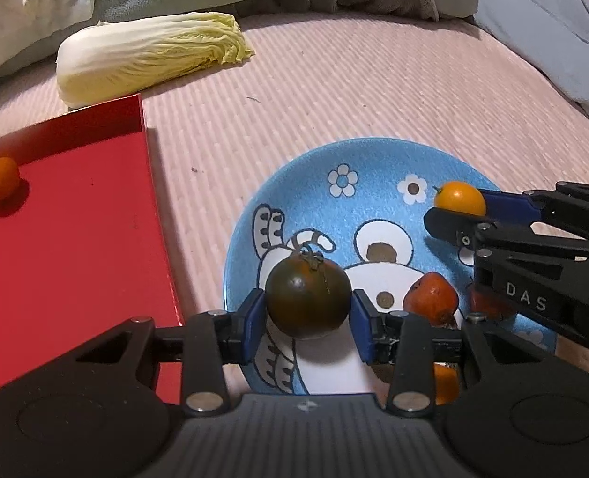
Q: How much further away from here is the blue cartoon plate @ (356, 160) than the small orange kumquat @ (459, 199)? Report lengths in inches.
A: 1.3
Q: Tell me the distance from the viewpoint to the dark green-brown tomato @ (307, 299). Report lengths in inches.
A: 5.5
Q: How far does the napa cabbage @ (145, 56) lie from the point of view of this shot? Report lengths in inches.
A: 10.7
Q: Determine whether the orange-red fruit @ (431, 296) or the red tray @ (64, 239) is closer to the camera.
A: orange-red fruit
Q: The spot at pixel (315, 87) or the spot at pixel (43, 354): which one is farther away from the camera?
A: spot at pixel (315, 87)
